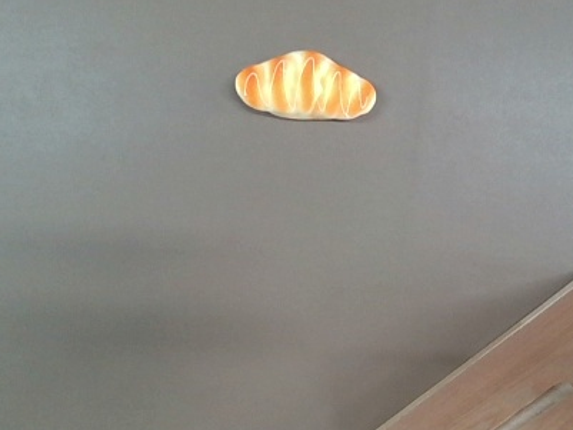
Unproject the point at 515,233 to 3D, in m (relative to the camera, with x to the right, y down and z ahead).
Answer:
(0.240, 0.019, 0.558)

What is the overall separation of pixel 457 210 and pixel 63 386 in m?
0.460

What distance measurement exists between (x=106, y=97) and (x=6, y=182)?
132 mm

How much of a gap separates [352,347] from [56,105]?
1.274 feet

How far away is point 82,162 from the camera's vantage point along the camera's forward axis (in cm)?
58.0

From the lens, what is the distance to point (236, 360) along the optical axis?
0.595 m

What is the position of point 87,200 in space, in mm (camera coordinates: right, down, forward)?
(-198, -13, 585)

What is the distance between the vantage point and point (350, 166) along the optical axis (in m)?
0.567

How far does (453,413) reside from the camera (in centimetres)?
49.3

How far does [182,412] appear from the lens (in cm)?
60.6

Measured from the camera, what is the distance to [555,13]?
1.745 ft

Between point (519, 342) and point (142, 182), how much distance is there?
1.345 ft

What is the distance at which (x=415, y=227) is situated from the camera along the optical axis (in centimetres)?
56.5

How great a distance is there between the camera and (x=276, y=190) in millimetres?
575

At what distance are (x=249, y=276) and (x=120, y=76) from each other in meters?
0.237

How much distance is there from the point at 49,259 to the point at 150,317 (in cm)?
11.8

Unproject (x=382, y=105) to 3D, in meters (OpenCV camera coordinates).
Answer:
(0.097, -0.110, 0.555)

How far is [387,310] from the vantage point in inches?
22.67
